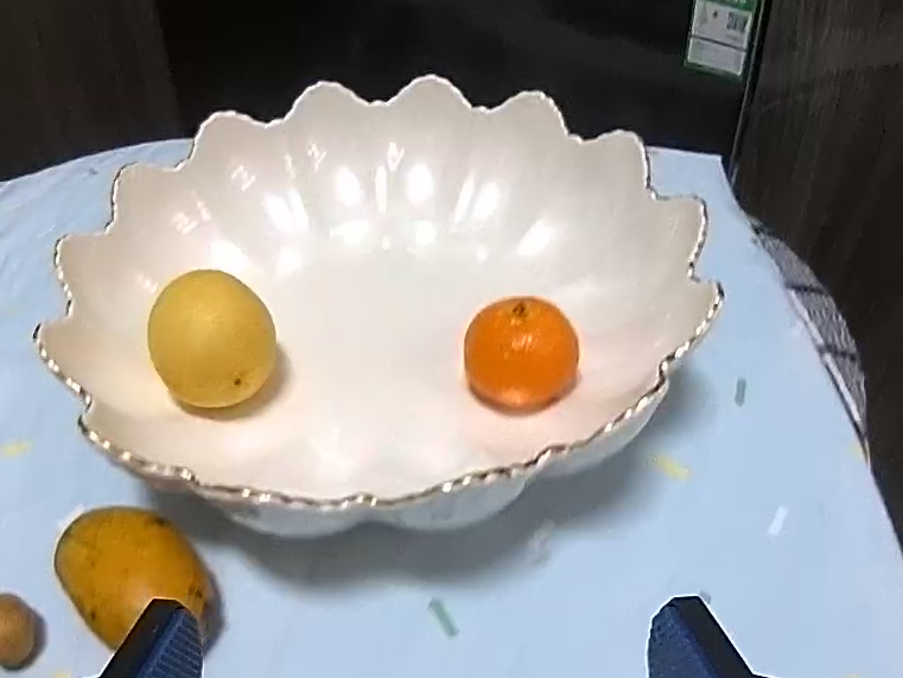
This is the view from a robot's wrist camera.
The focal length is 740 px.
1. From the camera, how far is the small orange fruit at <521, 346>?
a: 11.3 in
b: 19.9 in
a
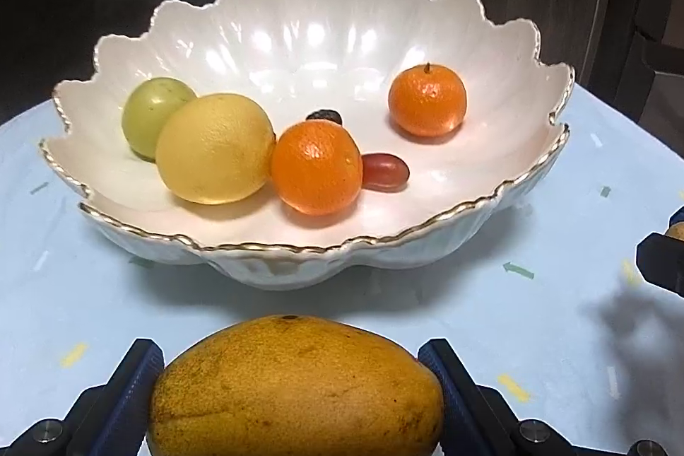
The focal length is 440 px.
2. From the camera, how far is the white scalloped bowl at <316, 43>?
a: 25.0 in
b: 12.3 in
b
